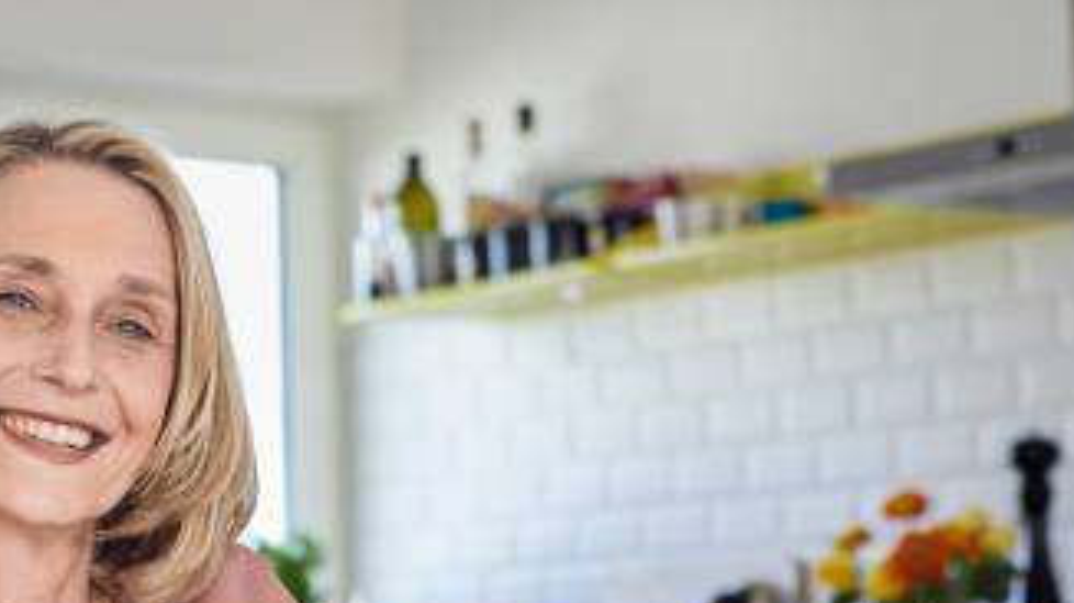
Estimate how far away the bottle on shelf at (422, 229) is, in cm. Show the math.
Edge pixels: (408, 152), (432, 286)
Real size: about 28.9 cm
Size in pixels = sqrt((432 - 408)^2 + (286 - 152)^2) = 136 px
Focal length: about 2720 px
Depth = focal length * real size / size in pixels = 2720 * 28.9 / 136 = 578.0 cm
